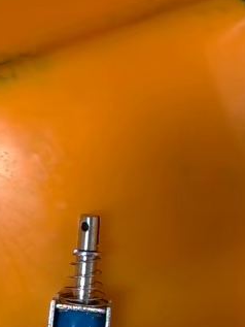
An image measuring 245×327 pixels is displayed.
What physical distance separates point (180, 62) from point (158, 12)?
15 mm

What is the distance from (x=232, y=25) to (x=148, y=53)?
0.084 feet

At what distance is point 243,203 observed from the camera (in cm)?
12.0

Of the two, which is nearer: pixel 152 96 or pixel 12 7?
pixel 12 7

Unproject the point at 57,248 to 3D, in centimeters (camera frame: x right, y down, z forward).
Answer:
(-1.8, 2.4, 11.2)

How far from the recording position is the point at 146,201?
0.116 metres

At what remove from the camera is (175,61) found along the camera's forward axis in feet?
0.394

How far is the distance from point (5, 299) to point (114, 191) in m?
0.043

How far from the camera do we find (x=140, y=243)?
0.379 ft

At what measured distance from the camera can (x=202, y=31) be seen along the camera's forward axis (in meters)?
0.122

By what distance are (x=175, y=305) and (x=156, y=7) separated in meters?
0.083

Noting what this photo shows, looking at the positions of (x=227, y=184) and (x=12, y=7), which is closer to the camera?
(x=12, y=7)

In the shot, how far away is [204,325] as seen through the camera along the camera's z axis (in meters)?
0.116

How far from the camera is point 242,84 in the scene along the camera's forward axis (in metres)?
0.122

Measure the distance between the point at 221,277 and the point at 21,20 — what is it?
0.286 feet

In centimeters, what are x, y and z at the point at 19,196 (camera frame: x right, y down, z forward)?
(-2.9, 0.9, 11.2)

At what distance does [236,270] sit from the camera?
11.8cm

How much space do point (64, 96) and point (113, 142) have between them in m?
0.019

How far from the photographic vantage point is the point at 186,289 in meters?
0.116

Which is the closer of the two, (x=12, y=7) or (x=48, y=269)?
(x=12, y=7)

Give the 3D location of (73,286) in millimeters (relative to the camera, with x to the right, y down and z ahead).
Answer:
(-13, 33, 106)
